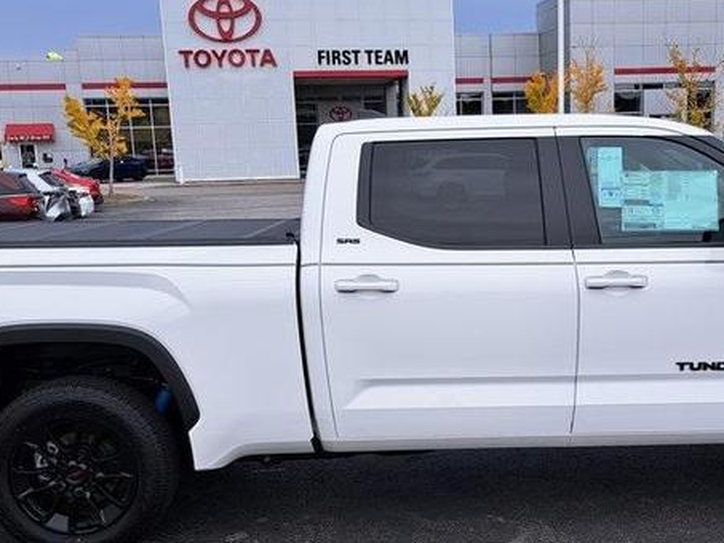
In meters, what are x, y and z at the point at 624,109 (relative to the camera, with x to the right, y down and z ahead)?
(13.34, -8.23, 53.43)

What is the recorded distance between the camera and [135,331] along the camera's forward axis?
4.55 metres

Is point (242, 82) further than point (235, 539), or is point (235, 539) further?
point (242, 82)

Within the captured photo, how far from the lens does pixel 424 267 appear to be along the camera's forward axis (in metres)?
4.47

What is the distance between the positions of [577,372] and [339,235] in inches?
46.6

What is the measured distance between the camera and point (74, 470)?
4808 mm

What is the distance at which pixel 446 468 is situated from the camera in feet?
19.5

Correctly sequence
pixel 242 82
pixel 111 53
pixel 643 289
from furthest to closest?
1. pixel 111 53
2. pixel 242 82
3. pixel 643 289

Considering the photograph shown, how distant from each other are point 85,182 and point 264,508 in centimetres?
2942

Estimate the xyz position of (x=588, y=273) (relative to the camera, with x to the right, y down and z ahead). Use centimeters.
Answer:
(96, 1, 441)

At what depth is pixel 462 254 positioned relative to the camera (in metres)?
4.48

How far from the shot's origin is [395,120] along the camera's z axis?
488 cm

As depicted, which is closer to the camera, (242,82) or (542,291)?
(542,291)

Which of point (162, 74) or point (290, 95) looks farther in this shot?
point (162, 74)

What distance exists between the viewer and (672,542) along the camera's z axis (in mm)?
4642

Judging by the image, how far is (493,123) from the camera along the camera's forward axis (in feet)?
15.4

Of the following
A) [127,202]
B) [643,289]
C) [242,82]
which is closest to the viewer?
[643,289]

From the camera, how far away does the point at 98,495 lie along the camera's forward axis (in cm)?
485

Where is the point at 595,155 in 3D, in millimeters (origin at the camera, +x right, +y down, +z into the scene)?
(1029, -510, 4628)

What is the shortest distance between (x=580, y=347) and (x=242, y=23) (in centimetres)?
4680

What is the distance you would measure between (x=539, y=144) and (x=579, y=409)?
3.86ft

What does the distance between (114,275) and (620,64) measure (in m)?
50.8

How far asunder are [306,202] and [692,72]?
4151cm
